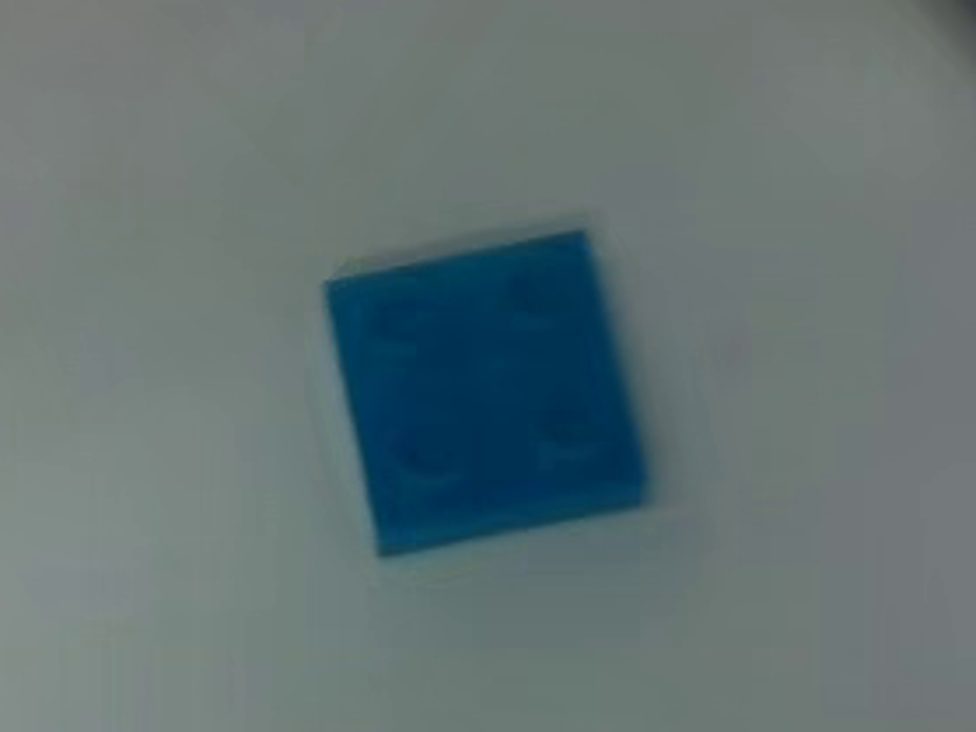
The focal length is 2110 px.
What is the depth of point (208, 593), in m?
0.244
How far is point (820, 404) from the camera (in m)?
0.247
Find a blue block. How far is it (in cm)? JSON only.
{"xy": [494, 425], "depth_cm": 24.1}
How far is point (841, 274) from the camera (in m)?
0.252
